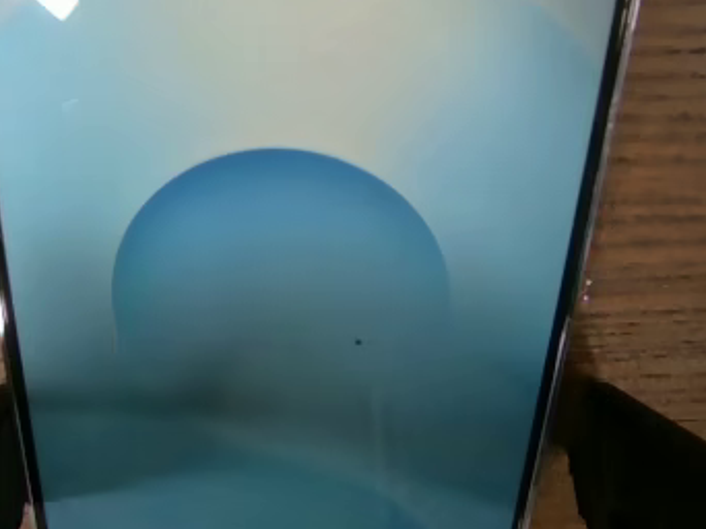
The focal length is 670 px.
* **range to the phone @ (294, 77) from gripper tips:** 2.0 in
